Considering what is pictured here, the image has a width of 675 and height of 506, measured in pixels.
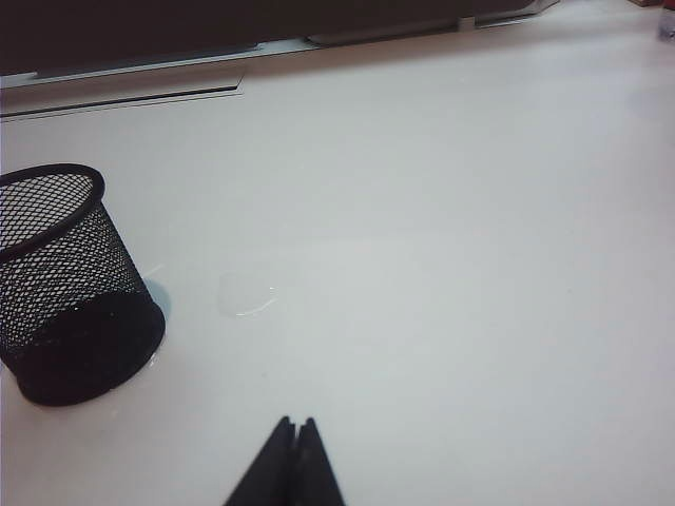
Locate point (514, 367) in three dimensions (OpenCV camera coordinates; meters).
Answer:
(0.087, 0.059, 0.246)

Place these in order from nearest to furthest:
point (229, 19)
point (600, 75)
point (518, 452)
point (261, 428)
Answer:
1. point (518, 452)
2. point (261, 428)
3. point (600, 75)
4. point (229, 19)

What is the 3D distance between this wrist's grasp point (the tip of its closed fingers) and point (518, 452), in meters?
0.153

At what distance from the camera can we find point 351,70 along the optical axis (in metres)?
0.639

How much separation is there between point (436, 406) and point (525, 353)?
2.27 inches

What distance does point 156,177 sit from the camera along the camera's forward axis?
1.504 feet

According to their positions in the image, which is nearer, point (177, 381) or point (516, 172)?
point (177, 381)

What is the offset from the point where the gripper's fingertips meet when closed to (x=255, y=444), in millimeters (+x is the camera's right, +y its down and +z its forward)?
(-33, 55, 133)

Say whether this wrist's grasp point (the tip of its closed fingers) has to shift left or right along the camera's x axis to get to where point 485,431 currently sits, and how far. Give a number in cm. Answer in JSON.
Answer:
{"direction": "right", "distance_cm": 7.4}

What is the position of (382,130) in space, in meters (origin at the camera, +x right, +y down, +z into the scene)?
(0.039, -0.122, 0.483)

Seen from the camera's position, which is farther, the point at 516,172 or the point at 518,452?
the point at 516,172

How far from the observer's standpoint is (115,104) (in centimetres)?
63.6

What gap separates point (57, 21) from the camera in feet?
2.293

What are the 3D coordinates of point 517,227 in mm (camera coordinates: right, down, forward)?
(121, -17, 335)

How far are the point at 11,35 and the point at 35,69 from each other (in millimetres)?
55

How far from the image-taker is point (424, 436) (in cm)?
22.2

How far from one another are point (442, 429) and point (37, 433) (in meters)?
0.205

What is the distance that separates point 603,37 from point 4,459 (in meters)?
0.743

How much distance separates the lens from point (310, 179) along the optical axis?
42.1 cm

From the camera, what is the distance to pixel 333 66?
2.149 feet

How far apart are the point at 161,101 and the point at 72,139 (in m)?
0.122

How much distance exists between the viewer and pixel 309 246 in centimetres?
34.5

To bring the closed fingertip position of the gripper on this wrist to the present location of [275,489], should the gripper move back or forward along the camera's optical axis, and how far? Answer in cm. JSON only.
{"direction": "back", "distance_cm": 1.8}

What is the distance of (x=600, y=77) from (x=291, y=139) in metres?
0.342

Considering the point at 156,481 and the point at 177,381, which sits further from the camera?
the point at 177,381

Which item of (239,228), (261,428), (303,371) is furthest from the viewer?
(239,228)

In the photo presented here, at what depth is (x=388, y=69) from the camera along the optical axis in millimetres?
626
